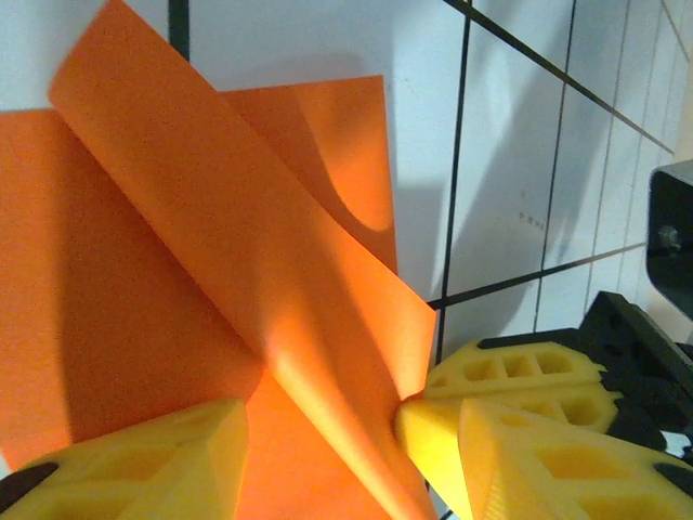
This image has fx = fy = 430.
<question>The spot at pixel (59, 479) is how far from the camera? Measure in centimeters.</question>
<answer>6.1</answer>
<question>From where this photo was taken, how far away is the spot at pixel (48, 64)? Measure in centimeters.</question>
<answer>6.3</answer>
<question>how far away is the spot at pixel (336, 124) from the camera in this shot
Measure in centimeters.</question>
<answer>10.5</answer>
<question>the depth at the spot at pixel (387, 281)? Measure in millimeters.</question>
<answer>112</answer>
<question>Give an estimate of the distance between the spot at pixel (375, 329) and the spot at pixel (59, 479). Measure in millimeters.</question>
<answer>74</answer>
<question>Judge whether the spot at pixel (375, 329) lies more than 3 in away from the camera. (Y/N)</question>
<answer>Y</answer>
